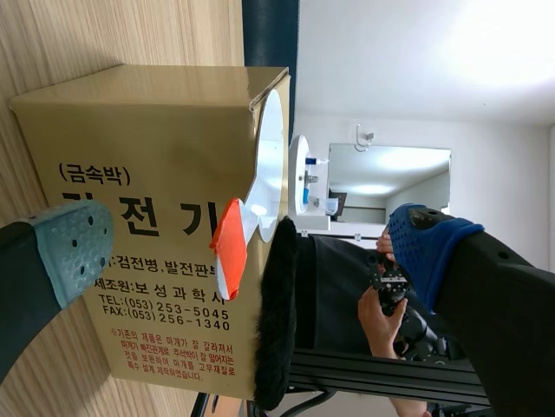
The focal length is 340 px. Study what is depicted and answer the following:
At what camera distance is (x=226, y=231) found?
9.0cm

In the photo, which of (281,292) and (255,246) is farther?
(281,292)

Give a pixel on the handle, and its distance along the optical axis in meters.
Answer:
[227, 248], 0.092 meters

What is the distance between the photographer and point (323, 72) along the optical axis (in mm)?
2095

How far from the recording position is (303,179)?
100.61 inches

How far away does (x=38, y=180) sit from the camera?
0.500ft

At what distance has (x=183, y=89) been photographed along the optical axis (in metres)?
0.146

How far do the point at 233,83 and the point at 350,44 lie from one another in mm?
1845

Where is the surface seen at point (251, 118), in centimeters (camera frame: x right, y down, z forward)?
(-1.1, -3.2, 12.2)

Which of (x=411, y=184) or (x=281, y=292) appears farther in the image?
(x=411, y=184)

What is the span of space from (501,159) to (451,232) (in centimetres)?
291.3

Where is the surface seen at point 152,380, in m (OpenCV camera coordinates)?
(-0.082, 0.109, 0.211)

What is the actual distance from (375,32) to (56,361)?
184.5cm

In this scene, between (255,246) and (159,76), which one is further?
(159,76)

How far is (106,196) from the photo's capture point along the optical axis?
0.484 feet

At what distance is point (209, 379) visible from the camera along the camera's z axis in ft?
0.651

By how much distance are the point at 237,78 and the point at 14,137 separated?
10.0 centimetres

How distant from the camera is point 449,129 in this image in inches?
101.44
